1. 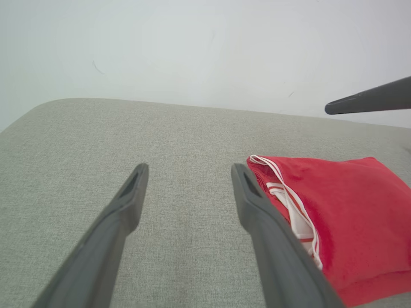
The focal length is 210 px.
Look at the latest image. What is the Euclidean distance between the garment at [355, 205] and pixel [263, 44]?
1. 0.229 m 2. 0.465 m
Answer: 2.
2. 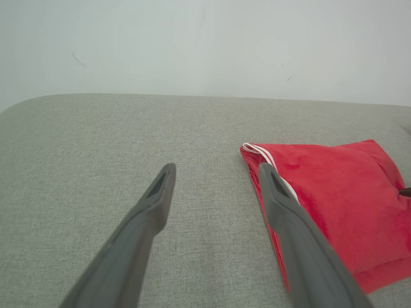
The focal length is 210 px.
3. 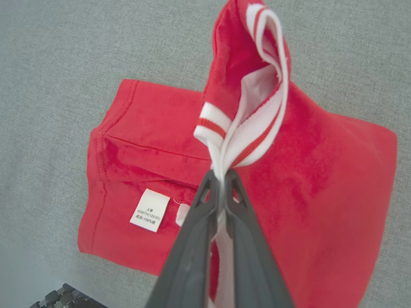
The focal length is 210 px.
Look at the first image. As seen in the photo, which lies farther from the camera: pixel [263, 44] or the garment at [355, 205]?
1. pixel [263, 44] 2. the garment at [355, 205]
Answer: 1.
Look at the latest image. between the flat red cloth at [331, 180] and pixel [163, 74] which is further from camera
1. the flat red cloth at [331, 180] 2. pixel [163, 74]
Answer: 2.
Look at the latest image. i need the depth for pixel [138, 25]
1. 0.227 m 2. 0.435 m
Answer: 1.
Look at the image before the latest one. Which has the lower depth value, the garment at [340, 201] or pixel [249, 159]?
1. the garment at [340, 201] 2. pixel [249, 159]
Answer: 1.
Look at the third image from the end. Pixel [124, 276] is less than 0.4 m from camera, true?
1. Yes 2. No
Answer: 1.
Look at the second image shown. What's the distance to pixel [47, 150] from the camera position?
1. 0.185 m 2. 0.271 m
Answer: 2.
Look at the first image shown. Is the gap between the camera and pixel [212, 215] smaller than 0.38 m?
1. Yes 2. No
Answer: 1.
